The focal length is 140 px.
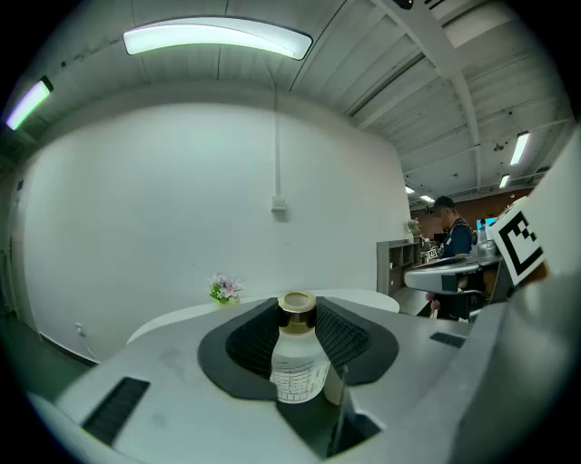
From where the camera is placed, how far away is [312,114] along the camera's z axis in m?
1.064

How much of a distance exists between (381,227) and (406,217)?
0.664 m

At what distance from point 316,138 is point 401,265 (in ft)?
4.847

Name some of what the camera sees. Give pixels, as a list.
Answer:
- small clear bottle (298, 355)

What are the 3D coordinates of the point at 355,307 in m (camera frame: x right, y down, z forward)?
(0.041, 0.050, 0.079)

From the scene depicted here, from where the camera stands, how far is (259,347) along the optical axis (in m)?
0.072

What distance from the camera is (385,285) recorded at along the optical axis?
1.067 metres

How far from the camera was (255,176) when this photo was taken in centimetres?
81.9

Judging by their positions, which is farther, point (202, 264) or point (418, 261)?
point (418, 261)

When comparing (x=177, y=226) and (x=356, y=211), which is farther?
(x=356, y=211)

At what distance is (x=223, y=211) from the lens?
73.4 cm

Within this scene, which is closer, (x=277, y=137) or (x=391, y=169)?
(x=277, y=137)

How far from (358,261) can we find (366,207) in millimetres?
512

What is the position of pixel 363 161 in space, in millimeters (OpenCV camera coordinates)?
(743, -734, 1248)

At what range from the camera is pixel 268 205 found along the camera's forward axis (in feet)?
2.741

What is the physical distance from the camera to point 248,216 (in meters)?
0.784

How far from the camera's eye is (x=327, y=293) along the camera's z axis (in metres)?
0.765

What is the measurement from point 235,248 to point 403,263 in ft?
5.465
